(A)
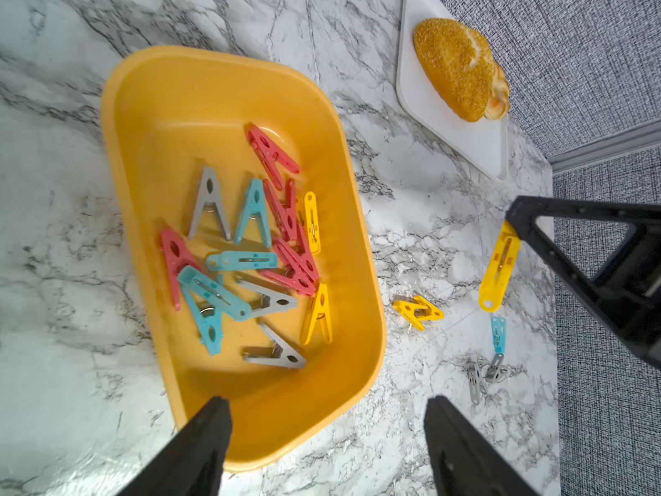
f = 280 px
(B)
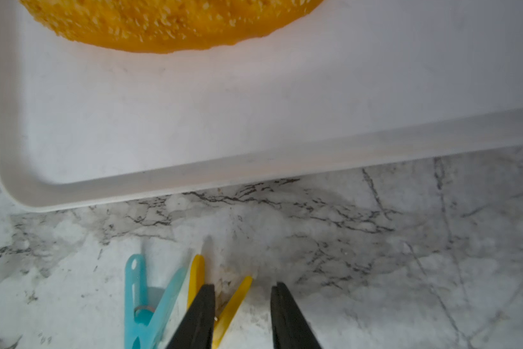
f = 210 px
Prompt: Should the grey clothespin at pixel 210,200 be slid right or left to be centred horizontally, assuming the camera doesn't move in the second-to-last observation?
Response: right

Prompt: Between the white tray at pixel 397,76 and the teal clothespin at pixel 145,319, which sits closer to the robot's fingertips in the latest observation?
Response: the teal clothespin

